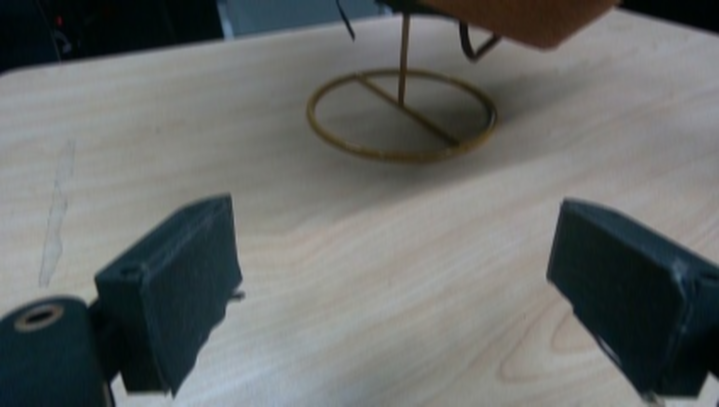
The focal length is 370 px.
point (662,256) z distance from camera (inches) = 2.6
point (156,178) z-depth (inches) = 9.8
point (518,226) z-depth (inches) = 8.3
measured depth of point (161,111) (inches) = 12.7
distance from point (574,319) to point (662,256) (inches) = 4.6
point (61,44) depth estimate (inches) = 50.2
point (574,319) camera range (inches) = 6.5
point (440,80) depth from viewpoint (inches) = 14.3
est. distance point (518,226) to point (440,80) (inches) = 8.0
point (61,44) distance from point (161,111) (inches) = 54.0
